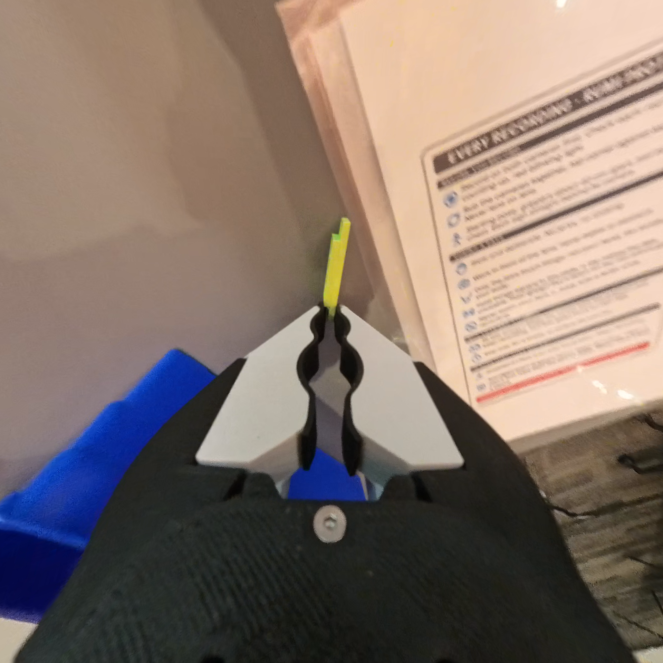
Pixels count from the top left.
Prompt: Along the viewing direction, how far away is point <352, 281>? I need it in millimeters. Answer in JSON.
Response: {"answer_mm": 151}

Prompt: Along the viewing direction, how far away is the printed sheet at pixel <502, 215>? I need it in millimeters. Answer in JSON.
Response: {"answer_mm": 137}

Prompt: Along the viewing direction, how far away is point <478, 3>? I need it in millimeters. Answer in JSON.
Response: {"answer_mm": 99}

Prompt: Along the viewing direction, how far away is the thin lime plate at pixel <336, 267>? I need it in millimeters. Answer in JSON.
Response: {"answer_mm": 127}

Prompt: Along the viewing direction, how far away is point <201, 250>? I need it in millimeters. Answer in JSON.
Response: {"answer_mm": 138}

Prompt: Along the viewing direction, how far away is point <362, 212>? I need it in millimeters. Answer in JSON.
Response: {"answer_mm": 133}

